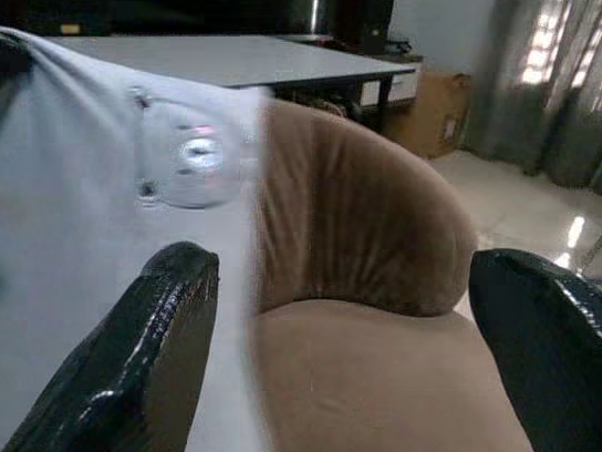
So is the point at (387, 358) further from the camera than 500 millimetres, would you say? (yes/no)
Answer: yes
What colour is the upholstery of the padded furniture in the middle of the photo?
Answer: Brown.
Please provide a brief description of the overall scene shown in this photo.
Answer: The photo shows an indoor room in which two dark, glossy gripper fingers frame an upholstered chair, with blurred pale material covering the left side of the view. Behind the chair stands a table with a light top, and a cardboard box rests on the shiny floor near grey curtains. Light shows through the curtains at the upper right.
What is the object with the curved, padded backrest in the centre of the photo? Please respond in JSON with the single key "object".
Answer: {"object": "chair"}
